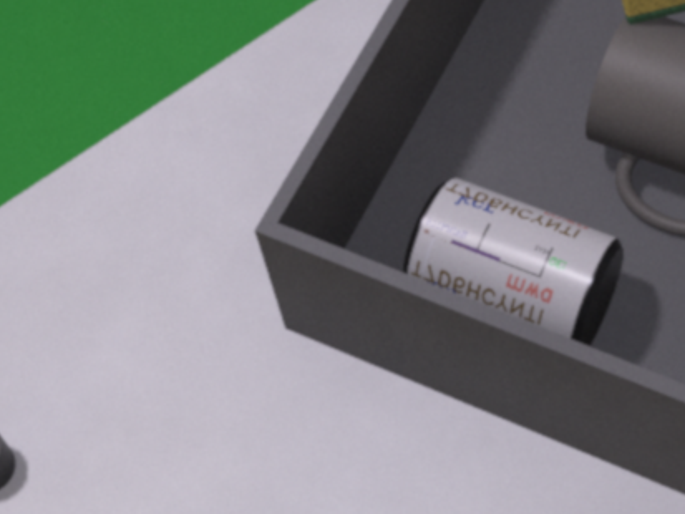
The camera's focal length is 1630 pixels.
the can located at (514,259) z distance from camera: 35.5 inches
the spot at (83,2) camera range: 89.6 inches
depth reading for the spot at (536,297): 35.4 inches
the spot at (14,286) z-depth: 40.0 inches
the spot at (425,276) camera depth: 36.4 inches
